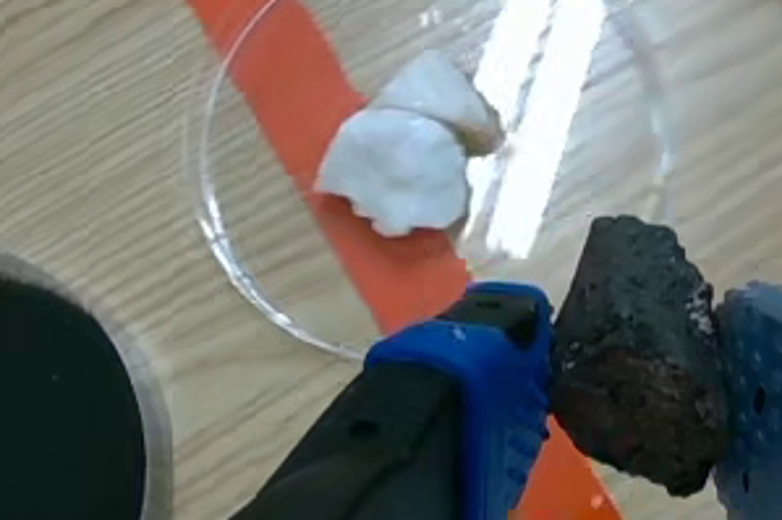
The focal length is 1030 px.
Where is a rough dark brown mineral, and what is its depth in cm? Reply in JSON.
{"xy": [639, 398], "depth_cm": 13.6}
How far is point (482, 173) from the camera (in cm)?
20.7
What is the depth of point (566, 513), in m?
0.192
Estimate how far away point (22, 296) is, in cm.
20.3
